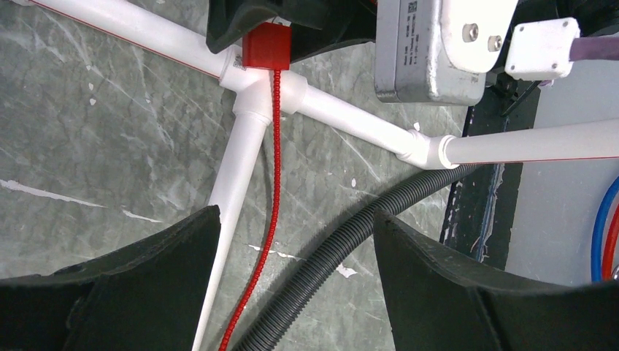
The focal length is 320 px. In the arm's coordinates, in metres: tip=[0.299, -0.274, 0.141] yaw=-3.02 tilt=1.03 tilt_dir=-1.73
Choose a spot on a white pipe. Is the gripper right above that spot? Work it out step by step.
White pipe: at (585, 140)
Where the gripper would land: (243, 209)
Error right in the image: about 0.190 m
Error up in the image: about 0.047 m
Image right, in the arm's axes = (cos(yaw), sin(yaw)) = (cos(-3.02), sin(-3.02)) = (-0.993, -0.121)
Image up, in the arm's axes = (-sin(yaw), cos(yaw)) = (0.121, -0.993)
Move = error right * image right + error up * image up = 0.190 * (-0.993, -0.121) + 0.047 * (0.121, -0.993) = (-0.183, -0.070) m
Goal = tip + move = (0.299, -0.274) + (-0.183, -0.070) = (0.116, -0.344) m
Distance to move = sqrt((-0.183)^2 + (-0.070)^2) = 0.196 m
Lined up (within 0.02 m)? 0.196 >= 0.02, so no
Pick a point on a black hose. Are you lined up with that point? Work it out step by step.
Black hose: at (289, 301)
Where the gripper would land: (243, 209)
Error right in the image: about 0.041 m
Error up in the image: about -0.077 m
Image right, in the arm's axes = (cos(yaw), sin(yaw)) = (cos(-3.02), sin(-3.02)) = (-0.993, -0.121)
Image up, in the arm's axes = (-sin(yaw), cos(yaw)) = (0.121, -0.993)
Move = error right * image right + error up * image up = 0.041 * (-0.993, -0.121) + (-0.077) * (0.121, -0.993) = (-0.050, 0.072) m
Goal = tip + move = (0.299, -0.274) + (-0.050, 0.072) = (0.249, -0.202) m
Distance to move = sqrt((-0.050)^2 + 0.072^2) = 0.088 m
Lined up (within 0.02 m)? 0.088 >= 0.02, so no
